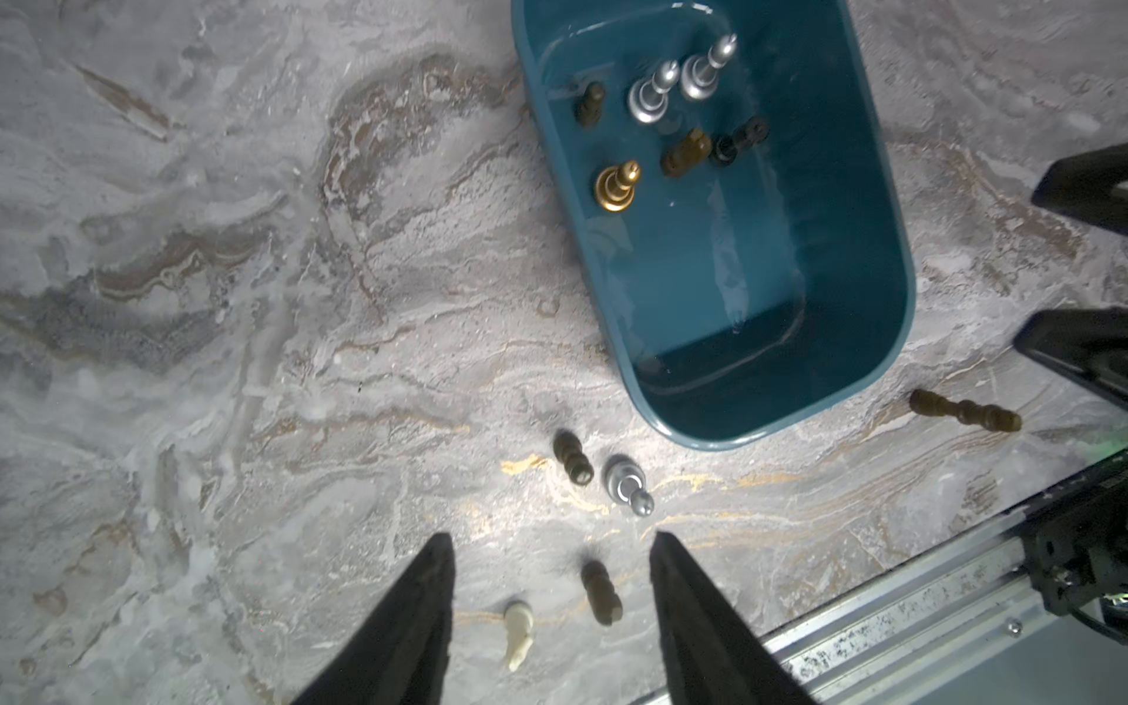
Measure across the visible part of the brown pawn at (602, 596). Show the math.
Real size ≈ 3.7 cm
Edges: (586, 563), (614, 621)
Size in pixels = √((614 - 586)² + (621 - 563)²) = 64 px
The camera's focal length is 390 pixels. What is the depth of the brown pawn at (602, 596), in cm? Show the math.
Distance from the camera = focal length × real size / size in pixels = 390 × 3.7 / 64 = 22.5 cm
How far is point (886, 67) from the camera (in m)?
0.27
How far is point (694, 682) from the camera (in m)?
0.08
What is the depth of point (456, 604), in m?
0.24
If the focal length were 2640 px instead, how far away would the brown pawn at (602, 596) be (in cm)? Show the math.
Distance from the camera = focal length × real size / size in pixels = 2640 × 3.7 / 64 = 152.6 cm
